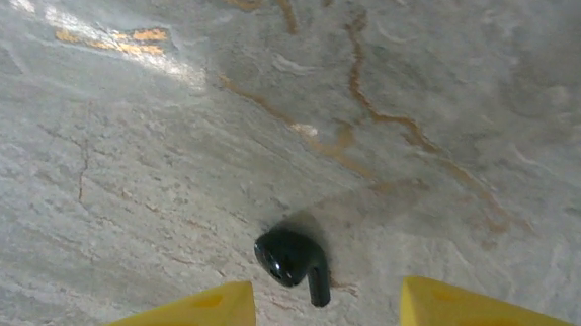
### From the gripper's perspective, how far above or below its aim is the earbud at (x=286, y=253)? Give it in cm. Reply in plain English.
Looks like 0.2 cm up.

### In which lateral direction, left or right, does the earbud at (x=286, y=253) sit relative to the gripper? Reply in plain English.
I'd say left.

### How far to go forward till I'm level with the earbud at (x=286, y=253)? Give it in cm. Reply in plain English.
1.3 cm ahead.

